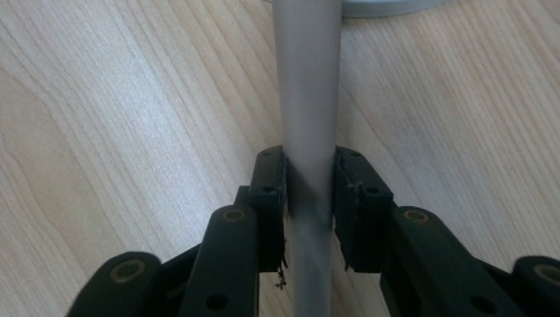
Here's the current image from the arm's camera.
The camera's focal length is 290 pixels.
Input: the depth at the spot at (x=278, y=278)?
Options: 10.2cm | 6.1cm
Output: 10.2cm
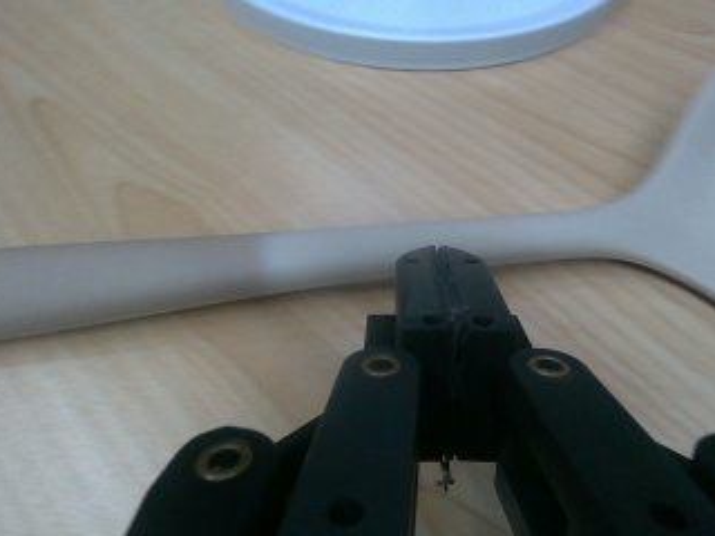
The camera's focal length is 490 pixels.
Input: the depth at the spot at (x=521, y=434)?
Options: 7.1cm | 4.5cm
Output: 7.1cm
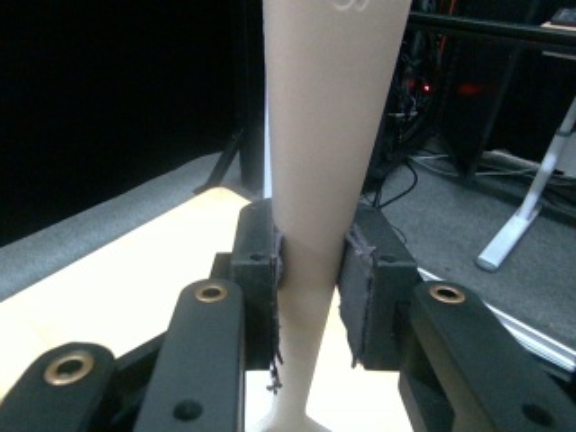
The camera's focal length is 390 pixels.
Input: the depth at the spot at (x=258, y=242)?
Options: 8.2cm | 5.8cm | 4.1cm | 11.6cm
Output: 8.2cm
